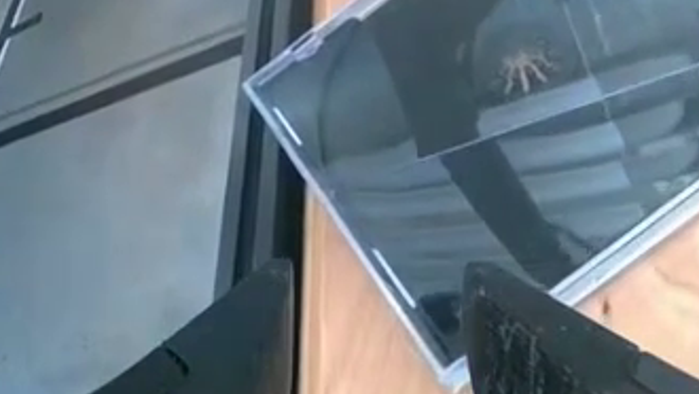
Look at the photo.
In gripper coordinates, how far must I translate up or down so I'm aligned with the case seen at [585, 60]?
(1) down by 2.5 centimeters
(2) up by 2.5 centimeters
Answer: 2
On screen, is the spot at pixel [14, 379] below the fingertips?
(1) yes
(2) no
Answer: 1
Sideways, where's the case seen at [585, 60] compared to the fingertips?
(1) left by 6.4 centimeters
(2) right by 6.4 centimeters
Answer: 2
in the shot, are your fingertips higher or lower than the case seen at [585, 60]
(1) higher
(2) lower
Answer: 2
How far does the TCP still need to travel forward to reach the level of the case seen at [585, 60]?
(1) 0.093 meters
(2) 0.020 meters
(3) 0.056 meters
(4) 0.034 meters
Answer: 1
